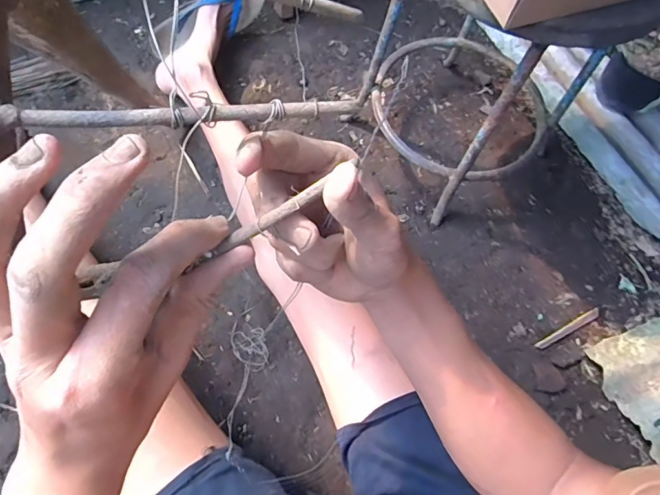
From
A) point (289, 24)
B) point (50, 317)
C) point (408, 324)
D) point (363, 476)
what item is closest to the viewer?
point (50, 317)

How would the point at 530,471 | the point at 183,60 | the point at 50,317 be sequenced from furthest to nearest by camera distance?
the point at 183,60 → the point at 530,471 → the point at 50,317

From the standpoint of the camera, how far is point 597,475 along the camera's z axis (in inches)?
13.75

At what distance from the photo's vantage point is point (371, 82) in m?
0.744

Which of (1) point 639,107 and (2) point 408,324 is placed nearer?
(2) point 408,324

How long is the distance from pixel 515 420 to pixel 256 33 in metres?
0.877

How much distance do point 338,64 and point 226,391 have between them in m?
0.658

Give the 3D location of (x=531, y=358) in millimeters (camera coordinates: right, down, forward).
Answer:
(300, 162, 711)

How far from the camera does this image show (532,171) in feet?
2.718

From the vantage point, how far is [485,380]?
346mm

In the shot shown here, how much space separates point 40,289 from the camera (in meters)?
0.136

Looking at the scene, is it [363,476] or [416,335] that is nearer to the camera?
[416,335]

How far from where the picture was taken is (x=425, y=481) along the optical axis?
459mm

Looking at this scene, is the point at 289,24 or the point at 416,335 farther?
the point at 289,24

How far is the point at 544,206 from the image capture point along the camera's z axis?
2.698 ft

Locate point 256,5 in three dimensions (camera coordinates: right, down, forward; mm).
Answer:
(-148, -487, 870)

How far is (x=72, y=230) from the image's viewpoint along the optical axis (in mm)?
134

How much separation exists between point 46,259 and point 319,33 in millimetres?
923

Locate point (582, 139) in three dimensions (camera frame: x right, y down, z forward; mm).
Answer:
(472, -207, 857)

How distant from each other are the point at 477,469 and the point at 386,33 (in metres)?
0.559

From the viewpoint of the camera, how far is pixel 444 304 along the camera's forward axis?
12.92 inches

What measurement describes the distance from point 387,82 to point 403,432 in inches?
26.58

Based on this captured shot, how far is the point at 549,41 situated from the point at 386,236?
1.173 feet
